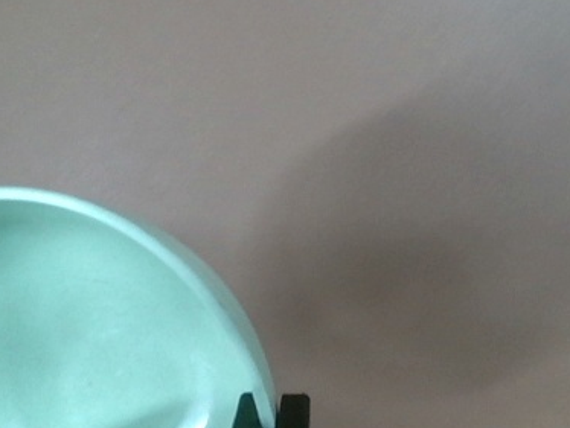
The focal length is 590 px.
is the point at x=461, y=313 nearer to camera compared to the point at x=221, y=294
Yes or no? no
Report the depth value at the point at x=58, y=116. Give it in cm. 30.9
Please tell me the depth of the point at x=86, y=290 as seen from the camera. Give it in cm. 18.1
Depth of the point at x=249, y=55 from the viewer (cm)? 28.0
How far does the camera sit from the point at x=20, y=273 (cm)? 17.7
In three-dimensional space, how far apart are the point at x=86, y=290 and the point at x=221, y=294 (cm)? 5.0
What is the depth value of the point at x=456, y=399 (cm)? 28.6
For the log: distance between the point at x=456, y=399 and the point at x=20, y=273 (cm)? 20.9
